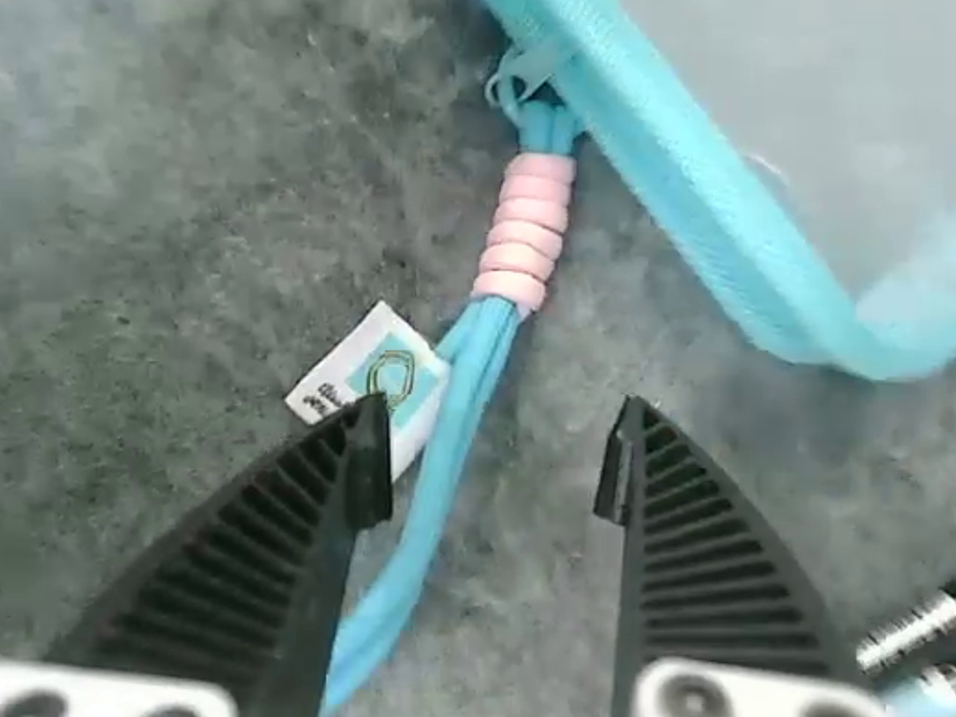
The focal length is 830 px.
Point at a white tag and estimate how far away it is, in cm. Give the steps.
Location: (384, 354)
Endpoints: (334, 350), (425, 441)
Size in pixels = √((425 − 334)² + (441 − 350)²) = 129 px
Physical size ≈ 2.7 cm
Depth = focal length × physical size / size in pixels = 830 × 2.7 / 129 = 17.4 cm
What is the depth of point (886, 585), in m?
0.183
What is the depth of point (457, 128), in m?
0.174
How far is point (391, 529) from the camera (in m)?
0.175
